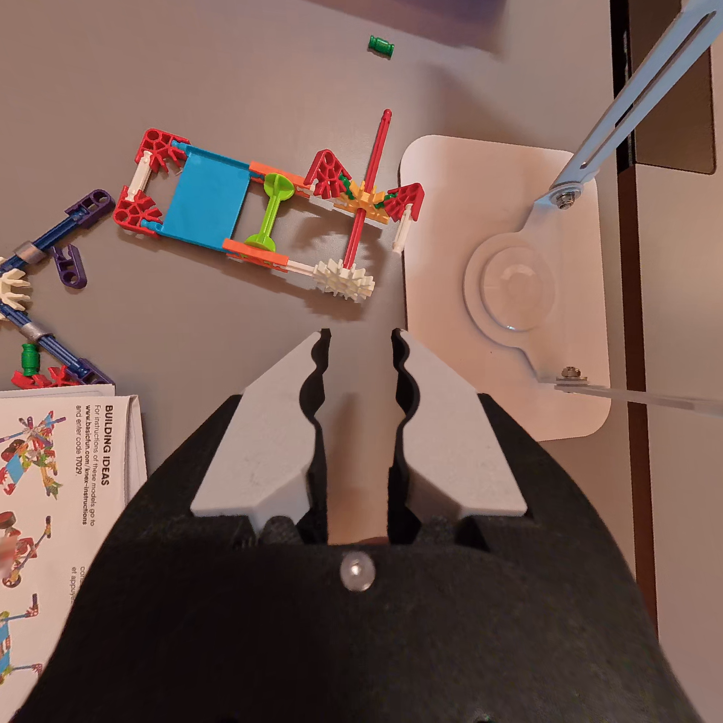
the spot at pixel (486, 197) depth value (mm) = 228
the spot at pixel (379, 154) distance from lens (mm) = 205
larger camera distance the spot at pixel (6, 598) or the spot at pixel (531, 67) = spot at pixel (531, 67)
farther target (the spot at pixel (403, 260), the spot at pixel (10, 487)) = spot at pixel (403, 260)
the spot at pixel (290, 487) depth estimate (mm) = 67
